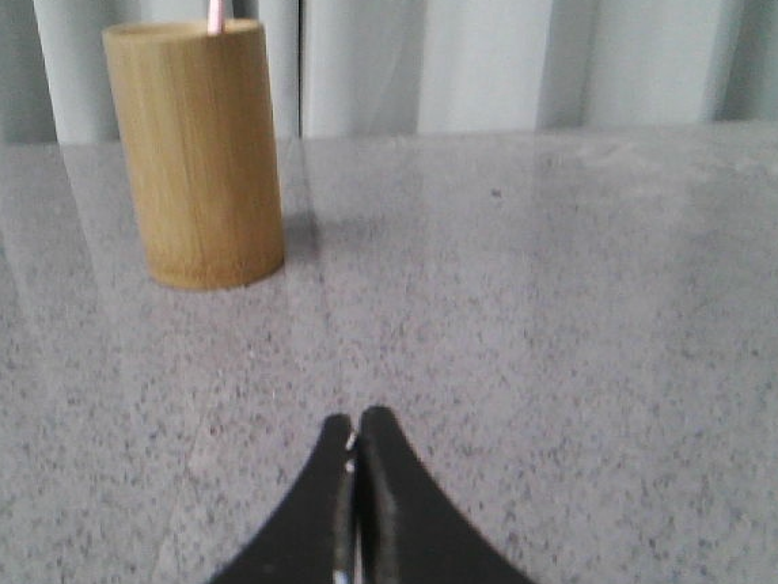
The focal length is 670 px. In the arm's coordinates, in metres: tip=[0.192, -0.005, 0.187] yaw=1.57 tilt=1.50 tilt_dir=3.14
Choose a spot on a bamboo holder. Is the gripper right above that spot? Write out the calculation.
Bamboo holder: at (190, 90)
Spot straight below the gripper: below the image
Offset right in the image ~ -0.077 m
Offset up in the image ~ 0.229 m
Image right, in the arm's axes = (cos(yaw), sin(yaw)) = (cos(1.57), sin(1.57)) = (0.001, 1.000)
Image up, in the arm's axes = (-sin(yaw), cos(yaw)) = (-1.000, 0.001)
Move = offset right * image right + offset up * image up = -0.077 * (0.001, 1.000) + 0.229 * (-1.000, 0.001) = (-0.229, -0.077) m
Target = tip + move = (0.192, -0.005) + (-0.229, -0.077) = (-0.037, -0.082) m
Distance to move = sqrt((-0.229)**2 + (-0.077)**2) = 0.242 m
Lined up (within 0.02 m)? 0.242 >= 0.02, so no
